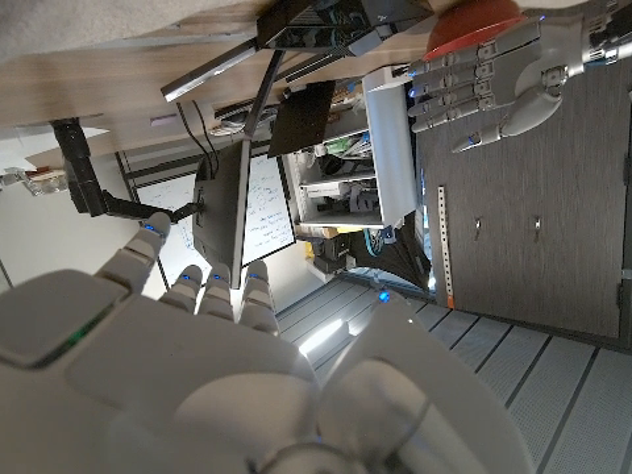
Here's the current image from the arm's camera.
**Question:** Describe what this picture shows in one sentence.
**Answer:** Two grey robot hands with blue-lit fingertips are seen in a tilted view of a cluttered room with a wooden table, a monitor, open shelves and a dark cabinet.

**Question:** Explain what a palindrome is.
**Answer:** A palindrome is a word or phrase that reads the same forwards and backwards.

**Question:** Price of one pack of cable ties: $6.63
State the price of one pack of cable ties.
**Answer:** One pack of cable ties costs $6.63.

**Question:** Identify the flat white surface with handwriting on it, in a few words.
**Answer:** A whiteboard

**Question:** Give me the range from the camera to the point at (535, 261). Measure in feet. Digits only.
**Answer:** 7

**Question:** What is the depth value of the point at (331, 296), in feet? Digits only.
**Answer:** 10

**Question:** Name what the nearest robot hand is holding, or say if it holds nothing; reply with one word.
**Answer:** Nothing

